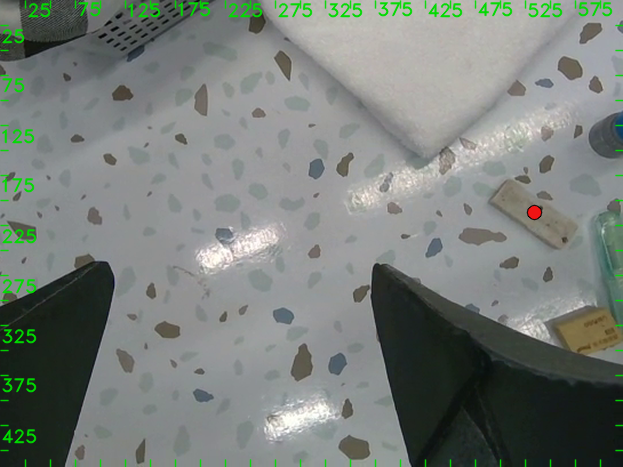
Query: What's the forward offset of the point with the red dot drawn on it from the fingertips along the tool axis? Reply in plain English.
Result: The forward offset of the point with the red dot drawn on it from the gripper's fingertips along the gripper's pointing direction is 11.0 cm.
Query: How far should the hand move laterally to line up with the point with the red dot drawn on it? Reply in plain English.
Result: The side-to-side move that centers the gripper on the point with the red dot drawn on it is 19.3 cm right.
